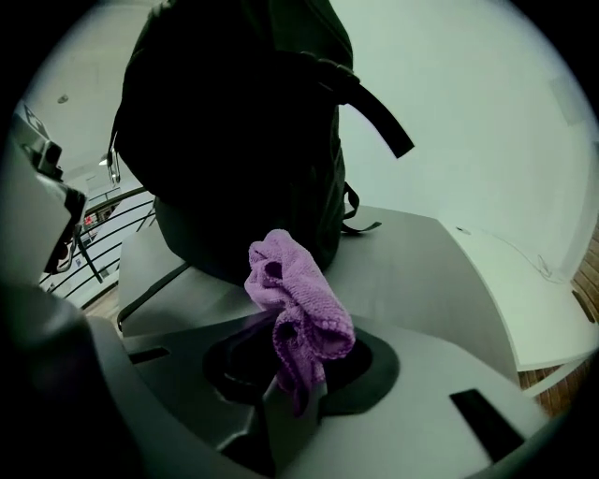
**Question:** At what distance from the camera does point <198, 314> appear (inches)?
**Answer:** approximately 6.3 inches

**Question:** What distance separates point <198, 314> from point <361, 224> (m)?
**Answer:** approximately 0.447 meters

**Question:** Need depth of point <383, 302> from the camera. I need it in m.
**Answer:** approximately 0.176 meters

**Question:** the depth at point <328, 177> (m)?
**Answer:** approximately 0.154 meters

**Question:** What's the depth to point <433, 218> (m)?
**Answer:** approximately 0.477 meters

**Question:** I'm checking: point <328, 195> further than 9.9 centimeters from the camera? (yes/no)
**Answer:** yes

